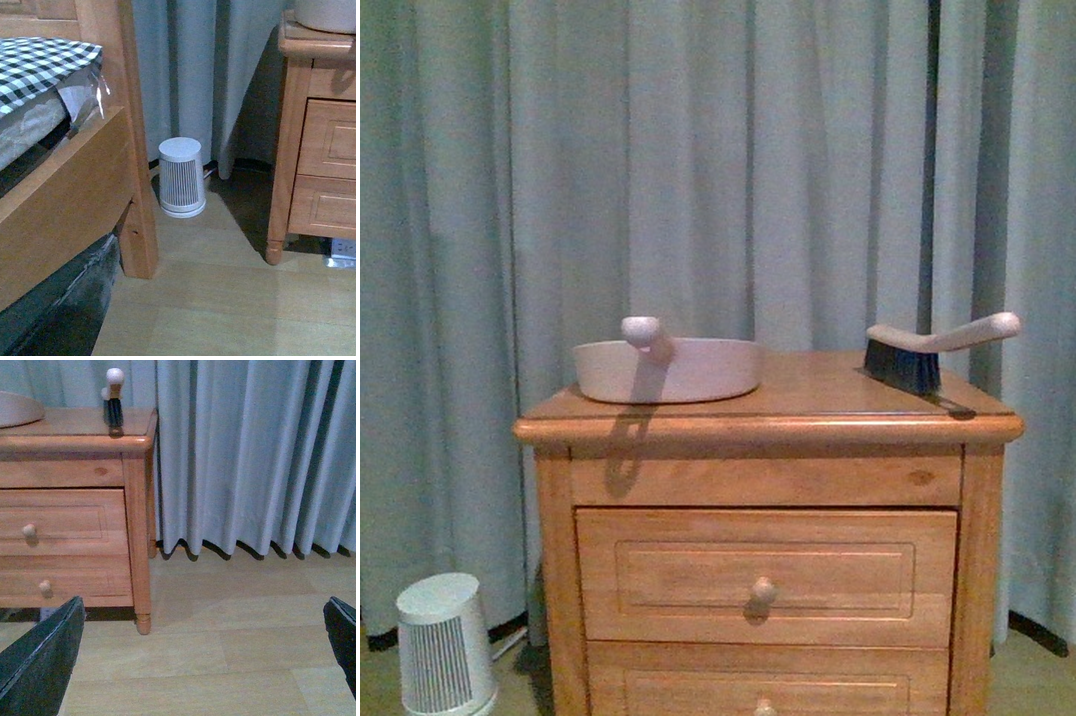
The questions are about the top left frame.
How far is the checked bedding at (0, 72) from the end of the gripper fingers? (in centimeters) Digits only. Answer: 34.4
